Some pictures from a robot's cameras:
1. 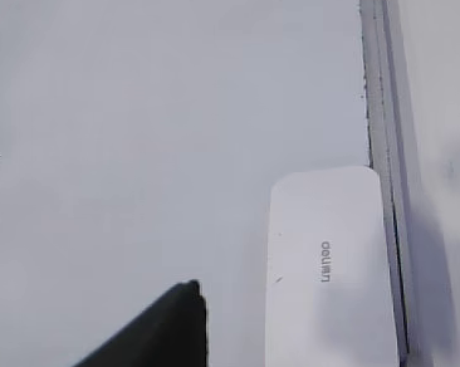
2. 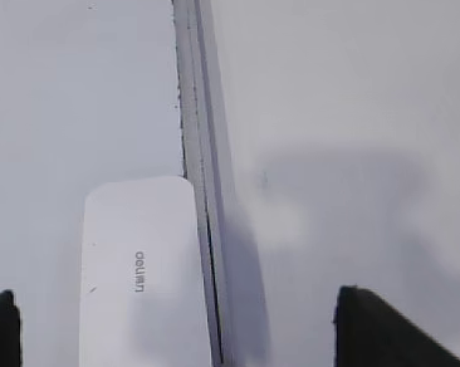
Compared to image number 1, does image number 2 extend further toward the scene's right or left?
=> Right
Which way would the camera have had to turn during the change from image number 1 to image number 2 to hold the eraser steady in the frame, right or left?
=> Left
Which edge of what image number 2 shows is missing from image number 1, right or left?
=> Right
